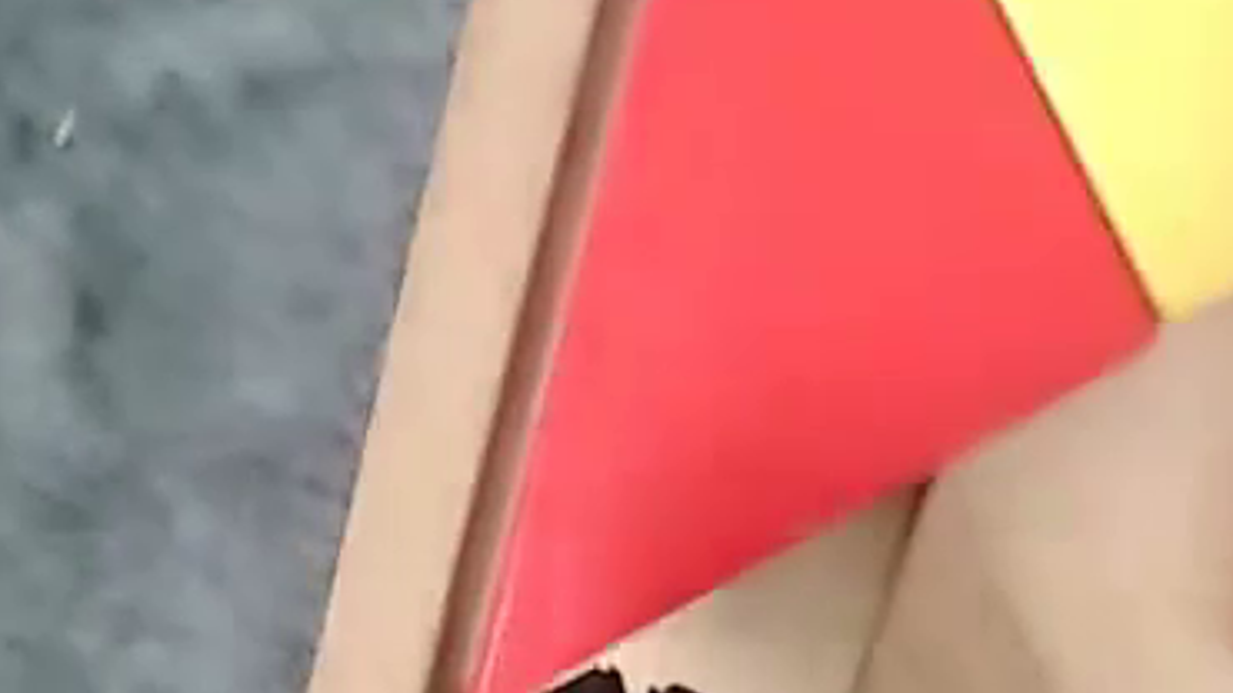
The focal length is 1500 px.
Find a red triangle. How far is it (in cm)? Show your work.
Location: (851, 258)
Edge pixels: (597, 184), (1149, 326)
Apparent span = √((1149 − 597)² + (326 − 184)²) = 570 px
Actual span ≈ 4.8 cm
Depth = focal length × actual span / apparent span = 1500 × 4.8 / 570 = 12.6 cm
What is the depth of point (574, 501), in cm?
12.8
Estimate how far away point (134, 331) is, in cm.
13.5
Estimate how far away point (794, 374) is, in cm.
12.7
